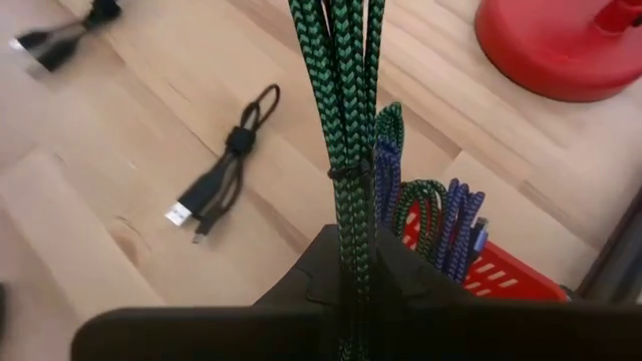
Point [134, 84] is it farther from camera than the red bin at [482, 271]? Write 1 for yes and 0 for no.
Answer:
1
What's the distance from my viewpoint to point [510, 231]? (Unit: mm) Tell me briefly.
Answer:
Point [510, 231] lies at roughly 232 millimetres from the camera.
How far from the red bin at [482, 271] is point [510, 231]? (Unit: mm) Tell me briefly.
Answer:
The distance from point [510, 231] to the red bin at [482, 271] is 67 millimetres.
